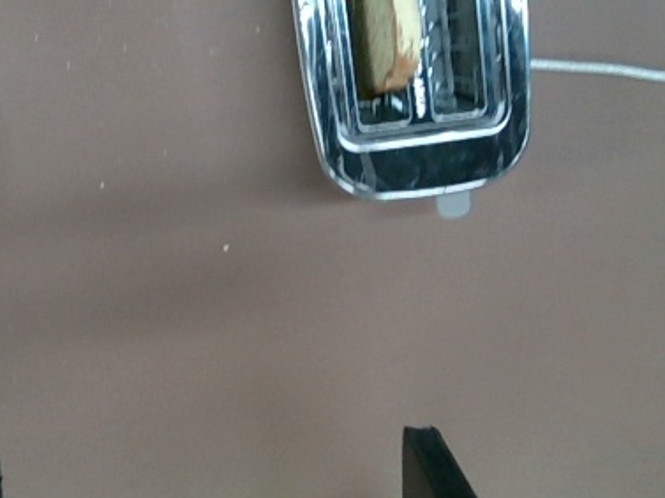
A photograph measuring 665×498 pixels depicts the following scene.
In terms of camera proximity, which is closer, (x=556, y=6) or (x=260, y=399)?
(x=556, y=6)

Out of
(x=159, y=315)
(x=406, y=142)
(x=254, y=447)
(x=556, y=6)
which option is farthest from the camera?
(x=254, y=447)

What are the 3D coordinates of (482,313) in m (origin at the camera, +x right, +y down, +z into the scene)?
(0.148, 0.063, 0.715)

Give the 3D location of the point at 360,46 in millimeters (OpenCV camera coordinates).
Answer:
(20, -143, 479)

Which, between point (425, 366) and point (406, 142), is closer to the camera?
point (406, 142)

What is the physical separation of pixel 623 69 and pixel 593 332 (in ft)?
0.849

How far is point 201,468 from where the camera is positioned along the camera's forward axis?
29.82 inches

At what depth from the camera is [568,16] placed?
634 millimetres

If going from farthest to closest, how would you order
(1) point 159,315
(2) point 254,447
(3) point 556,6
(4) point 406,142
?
(2) point 254,447 → (1) point 159,315 → (3) point 556,6 → (4) point 406,142

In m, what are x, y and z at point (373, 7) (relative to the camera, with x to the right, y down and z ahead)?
(0.027, -0.160, 0.449)

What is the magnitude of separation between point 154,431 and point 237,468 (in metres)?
0.099

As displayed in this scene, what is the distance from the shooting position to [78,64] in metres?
0.630

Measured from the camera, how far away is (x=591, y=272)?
2.315 feet

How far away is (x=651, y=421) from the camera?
2.475 feet

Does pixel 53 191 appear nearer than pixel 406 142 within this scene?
No

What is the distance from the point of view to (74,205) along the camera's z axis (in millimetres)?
670

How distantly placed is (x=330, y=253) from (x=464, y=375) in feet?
0.620

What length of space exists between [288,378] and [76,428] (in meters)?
0.242

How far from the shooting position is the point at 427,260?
0.697m

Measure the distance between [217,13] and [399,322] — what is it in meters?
0.355

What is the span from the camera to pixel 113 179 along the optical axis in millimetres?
664

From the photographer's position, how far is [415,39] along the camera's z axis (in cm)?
42.7

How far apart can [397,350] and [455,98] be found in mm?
300
